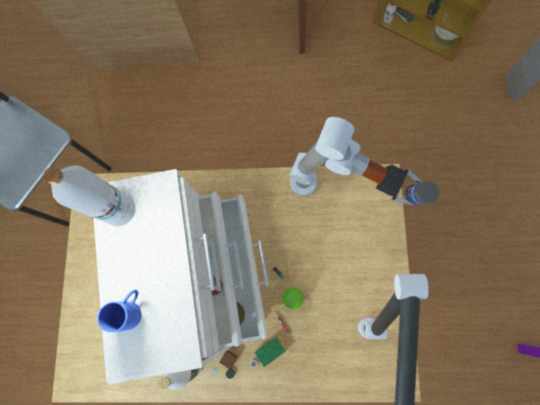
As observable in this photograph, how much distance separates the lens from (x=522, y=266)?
6.918 ft

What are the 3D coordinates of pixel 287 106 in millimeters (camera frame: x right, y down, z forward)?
(103, -550, 2396)

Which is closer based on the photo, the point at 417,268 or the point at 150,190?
the point at 150,190

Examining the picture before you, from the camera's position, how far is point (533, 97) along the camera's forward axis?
2316 millimetres

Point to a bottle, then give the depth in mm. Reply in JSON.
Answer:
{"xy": [90, 195], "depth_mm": 857}

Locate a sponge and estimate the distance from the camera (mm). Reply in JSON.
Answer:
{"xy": [270, 351], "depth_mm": 1400}

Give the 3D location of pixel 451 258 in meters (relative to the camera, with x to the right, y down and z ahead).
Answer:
(0.936, 0.287, 2.140)

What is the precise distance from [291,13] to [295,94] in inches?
21.59

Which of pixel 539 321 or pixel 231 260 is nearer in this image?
pixel 231 260

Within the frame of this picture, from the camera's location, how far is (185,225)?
3.545 ft

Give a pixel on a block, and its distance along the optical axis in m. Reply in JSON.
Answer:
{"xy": [228, 359], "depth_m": 1.396}

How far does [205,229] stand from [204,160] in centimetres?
107.0

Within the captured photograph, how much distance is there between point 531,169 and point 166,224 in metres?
2.04

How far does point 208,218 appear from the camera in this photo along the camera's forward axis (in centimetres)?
135.1

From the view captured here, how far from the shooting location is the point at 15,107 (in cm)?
198.3

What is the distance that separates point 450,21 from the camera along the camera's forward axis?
2.21 meters

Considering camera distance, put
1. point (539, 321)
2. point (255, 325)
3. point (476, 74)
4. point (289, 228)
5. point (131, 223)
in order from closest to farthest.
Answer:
1. point (131, 223)
2. point (255, 325)
3. point (289, 228)
4. point (539, 321)
5. point (476, 74)

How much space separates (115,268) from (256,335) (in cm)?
50.6

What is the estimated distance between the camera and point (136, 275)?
1.04m

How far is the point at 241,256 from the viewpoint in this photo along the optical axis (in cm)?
140.9
